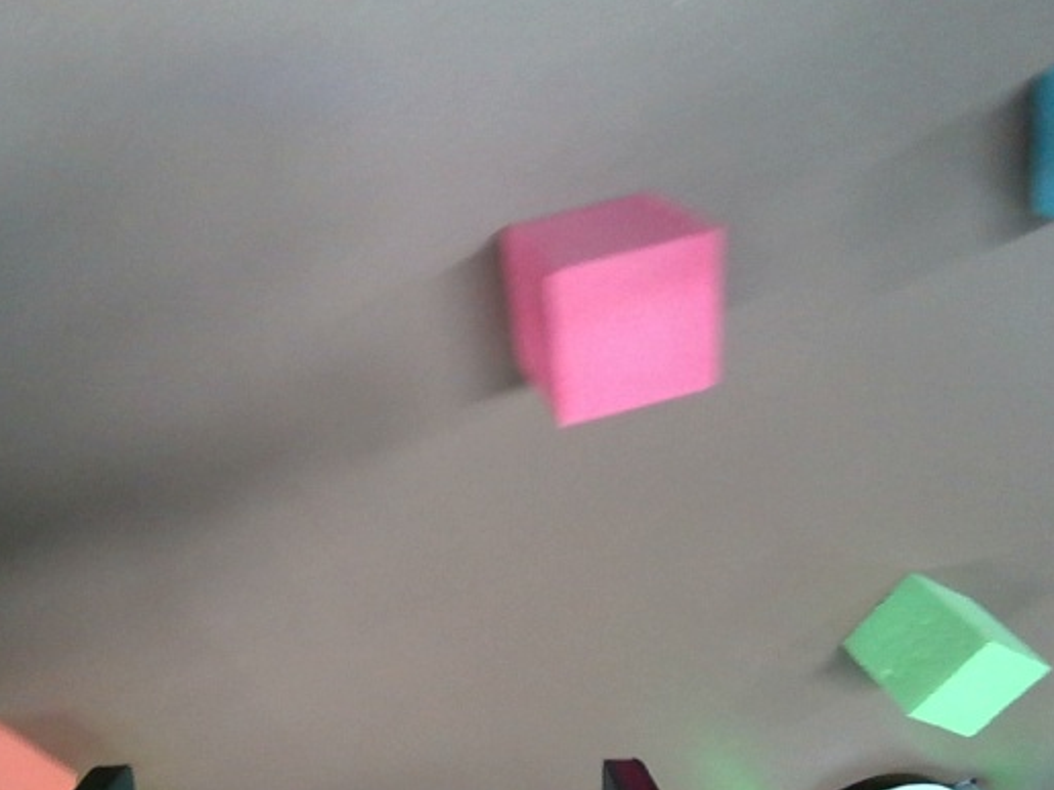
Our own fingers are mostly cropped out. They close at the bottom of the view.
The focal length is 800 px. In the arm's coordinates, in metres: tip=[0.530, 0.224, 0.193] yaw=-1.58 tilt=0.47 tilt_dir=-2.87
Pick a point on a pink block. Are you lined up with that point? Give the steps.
Pink block: at (612, 281)
Going straight down, the gripper lands at: (323, 379)
Error right in the picture ≈ 0.097 m
Error up in the picture ≈ 0.053 m
Picture right, in the arm's axes = (cos(yaw), sin(yaw)) = (cos(-1.58), sin(-1.58)) = (-0.009, -1.000)
Picture up, in the arm's axes = (-sin(yaw), cos(yaw)) = (1.000, -0.009)
Move = error right × picture right + error up × picture up = 0.097 × (-0.009, -1.000) + 0.053 × (1.000, -0.009) = (0.052, -0.097) m
New position = tip + move = (0.530, 0.224) + (0.052, -0.097) = (0.582, 0.127) m
Distance to move = √(0.052² + (-0.097)²) = 0.110 m
Lined up (within 0.02 m)? 0.110 ≥ 0.02, so no
